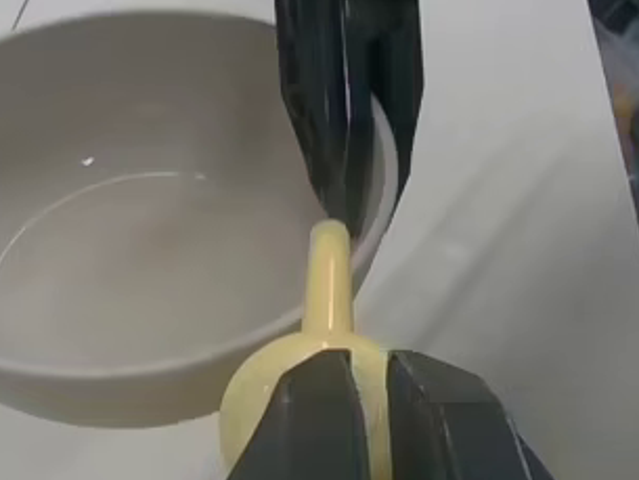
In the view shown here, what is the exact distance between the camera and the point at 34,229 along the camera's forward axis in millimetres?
235

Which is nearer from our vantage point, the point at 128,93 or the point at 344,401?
the point at 344,401

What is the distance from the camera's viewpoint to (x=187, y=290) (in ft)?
0.731

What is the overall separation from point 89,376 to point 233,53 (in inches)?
4.64

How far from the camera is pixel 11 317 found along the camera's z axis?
0.214 meters

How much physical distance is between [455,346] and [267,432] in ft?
1.050

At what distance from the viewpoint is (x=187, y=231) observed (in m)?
0.237

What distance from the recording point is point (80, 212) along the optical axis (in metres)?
0.240

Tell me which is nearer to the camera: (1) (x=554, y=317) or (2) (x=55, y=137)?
(2) (x=55, y=137)

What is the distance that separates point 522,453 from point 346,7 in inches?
6.29

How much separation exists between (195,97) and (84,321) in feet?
0.244

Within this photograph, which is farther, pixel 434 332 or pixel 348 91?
pixel 434 332

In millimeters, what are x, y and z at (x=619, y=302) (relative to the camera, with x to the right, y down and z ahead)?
(145, 31, 400)

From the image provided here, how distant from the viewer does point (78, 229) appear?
0.237m

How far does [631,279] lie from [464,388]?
1.173 ft

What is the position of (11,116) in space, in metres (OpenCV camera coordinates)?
(-0.085, -0.034, 0.232)

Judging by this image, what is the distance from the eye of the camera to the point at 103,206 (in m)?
0.242

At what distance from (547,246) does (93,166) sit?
0.836ft

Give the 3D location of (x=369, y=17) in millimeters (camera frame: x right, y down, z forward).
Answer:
(13, -56, 215)

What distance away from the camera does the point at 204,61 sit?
241 mm

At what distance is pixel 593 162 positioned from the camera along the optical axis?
45.8cm

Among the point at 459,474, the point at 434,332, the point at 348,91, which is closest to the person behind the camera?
the point at 459,474

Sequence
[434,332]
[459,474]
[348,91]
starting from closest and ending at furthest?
[459,474], [348,91], [434,332]
